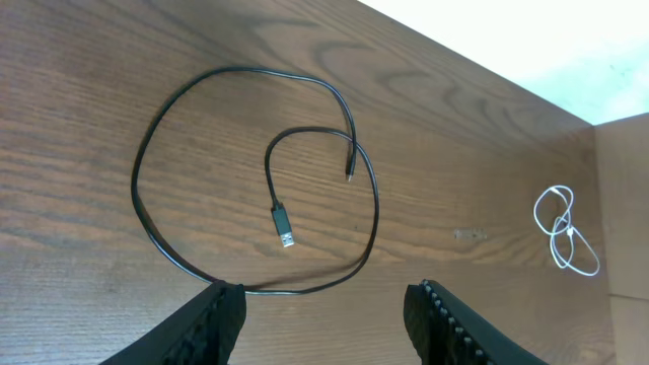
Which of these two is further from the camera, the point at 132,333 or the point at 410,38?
the point at 410,38

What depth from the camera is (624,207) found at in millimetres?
753

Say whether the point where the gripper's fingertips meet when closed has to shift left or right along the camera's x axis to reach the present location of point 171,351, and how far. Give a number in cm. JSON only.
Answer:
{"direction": "left", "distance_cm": 2.7}

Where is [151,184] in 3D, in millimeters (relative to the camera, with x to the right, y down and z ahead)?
(-158, 1, 295)

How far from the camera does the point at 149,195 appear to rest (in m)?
0.293

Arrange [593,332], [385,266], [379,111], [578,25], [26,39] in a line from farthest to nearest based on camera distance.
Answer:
1. [593,332]
2. [578,25]
3. [379,111]
4. [385,266]
5. [26,39]

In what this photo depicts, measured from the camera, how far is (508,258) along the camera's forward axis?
56.4 cm

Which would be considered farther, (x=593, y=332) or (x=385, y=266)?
(x=593, y=332)

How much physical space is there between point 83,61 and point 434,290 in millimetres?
334

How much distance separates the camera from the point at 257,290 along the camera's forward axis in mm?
332

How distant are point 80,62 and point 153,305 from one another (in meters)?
0.218

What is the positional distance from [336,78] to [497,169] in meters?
0.349

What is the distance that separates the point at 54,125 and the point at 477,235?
1.798 ft

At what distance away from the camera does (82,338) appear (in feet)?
0.839

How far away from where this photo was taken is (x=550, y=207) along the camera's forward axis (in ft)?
2.170

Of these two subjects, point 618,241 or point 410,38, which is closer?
point 410,38

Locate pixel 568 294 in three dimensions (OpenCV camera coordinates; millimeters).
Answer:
(485, 224, 654)

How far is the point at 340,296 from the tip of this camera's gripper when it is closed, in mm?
303

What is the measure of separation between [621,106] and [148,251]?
95.1cm

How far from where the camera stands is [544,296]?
607 mm

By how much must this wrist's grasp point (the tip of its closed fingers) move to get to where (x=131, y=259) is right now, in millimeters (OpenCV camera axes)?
(-166, 31, 184)

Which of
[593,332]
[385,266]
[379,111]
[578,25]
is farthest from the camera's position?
[593,332]

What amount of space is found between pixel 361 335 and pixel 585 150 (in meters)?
0.752

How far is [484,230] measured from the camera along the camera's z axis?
0.538 m

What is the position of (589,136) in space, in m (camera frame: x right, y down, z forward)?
(0.656, -0.116, 0.812)

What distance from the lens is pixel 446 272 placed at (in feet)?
1.572

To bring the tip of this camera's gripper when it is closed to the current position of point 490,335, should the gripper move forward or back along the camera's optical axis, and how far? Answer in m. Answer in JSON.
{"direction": "back", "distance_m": 0.031}
